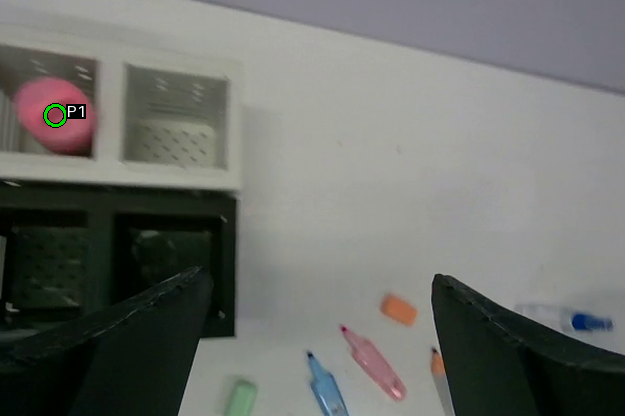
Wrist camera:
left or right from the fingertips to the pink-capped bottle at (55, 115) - left
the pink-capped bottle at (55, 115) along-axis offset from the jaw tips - 14.3 centimetres
